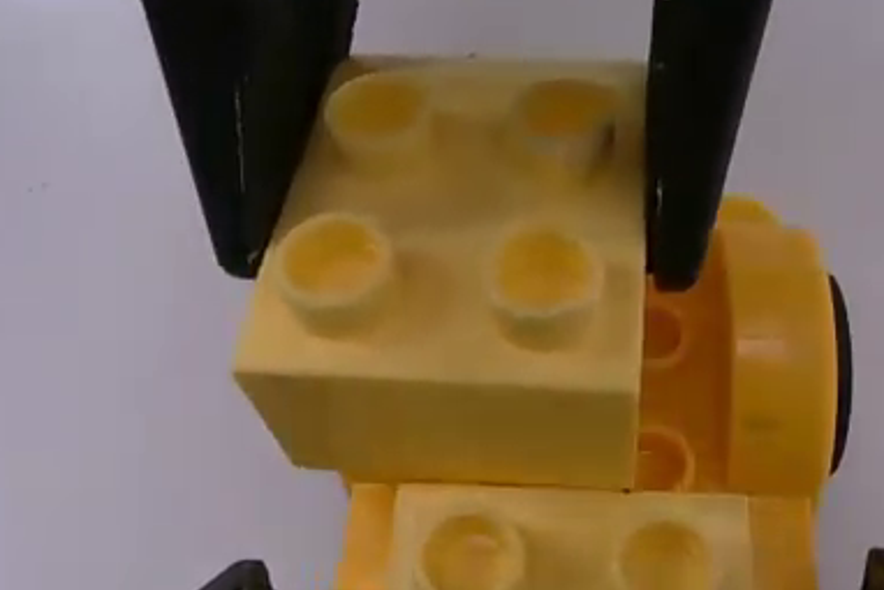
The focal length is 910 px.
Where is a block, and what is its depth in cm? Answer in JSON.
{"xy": [445, 329], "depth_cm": 7.0}
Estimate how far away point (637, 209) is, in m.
0.075
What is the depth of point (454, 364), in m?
0.069
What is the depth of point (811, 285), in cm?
9.8
